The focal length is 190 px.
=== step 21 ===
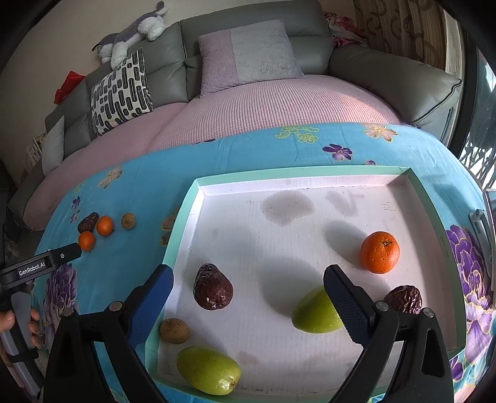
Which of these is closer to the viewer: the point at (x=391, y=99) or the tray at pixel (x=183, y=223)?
It's the tray at pixel (x=183, y=223).
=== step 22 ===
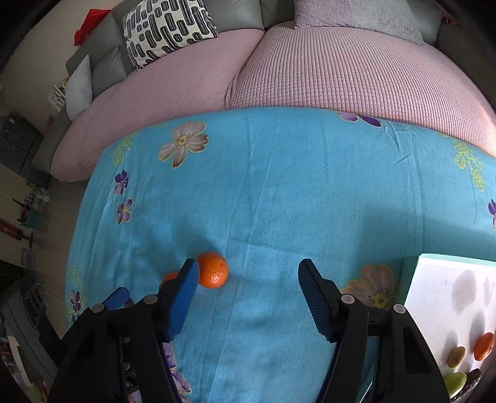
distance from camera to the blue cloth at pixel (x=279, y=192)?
It's roughly 0.193 meters from the lens.
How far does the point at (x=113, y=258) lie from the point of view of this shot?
Around 0.237 meters.
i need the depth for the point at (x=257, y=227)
Estimated at 0.189 meters.
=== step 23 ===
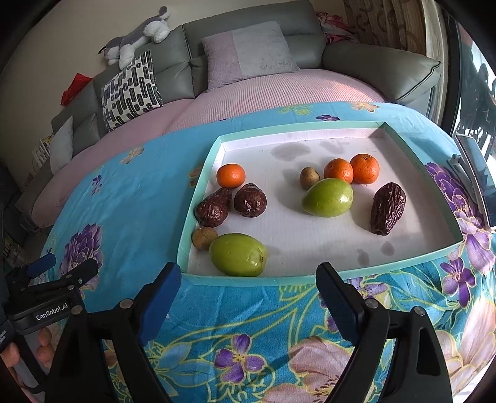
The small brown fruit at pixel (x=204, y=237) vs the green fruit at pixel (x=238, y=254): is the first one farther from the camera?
yes
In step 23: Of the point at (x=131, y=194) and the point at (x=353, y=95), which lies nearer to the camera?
Going with the point at (x=131, y=194).
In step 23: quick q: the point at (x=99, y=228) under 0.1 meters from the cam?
no
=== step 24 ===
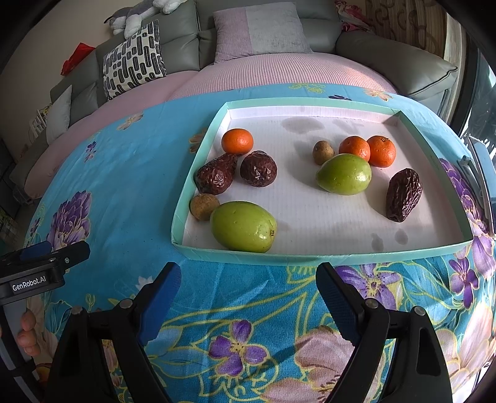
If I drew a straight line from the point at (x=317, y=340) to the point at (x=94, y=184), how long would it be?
That's roughly 0.394 meters.
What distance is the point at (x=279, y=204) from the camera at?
0.174 meters.
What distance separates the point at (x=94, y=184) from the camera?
Roughly 0.264 meters from the viewpoint.
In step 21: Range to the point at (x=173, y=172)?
0.319 meters from the camera.
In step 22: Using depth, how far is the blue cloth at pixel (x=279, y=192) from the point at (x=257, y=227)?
0.042 meters or so.
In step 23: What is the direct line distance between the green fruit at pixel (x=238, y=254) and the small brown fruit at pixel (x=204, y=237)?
Looks like 0.051 meters.
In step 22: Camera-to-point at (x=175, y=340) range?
The camera is 0.172 meters from the point at (x=175, y=340).
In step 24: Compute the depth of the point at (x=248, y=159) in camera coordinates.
The camera is 0.174 meters from the point at (x=248, y=159).
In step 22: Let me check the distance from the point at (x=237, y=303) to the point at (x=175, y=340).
Around 0.092 meters.
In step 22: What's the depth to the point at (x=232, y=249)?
Maybe 0.190 meters.
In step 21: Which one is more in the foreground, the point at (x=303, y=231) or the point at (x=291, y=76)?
The point at (x=303, y=231).
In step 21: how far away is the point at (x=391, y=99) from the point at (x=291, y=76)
I'd say 0.373 meters.
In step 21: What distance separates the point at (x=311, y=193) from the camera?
Roughly 0.223 meters.
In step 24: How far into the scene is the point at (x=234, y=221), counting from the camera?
0.130 meters, roughly.
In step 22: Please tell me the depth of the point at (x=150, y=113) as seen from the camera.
About 0.362 meters from the camera.
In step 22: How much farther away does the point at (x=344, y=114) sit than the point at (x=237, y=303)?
I'd say 0.029 meters.
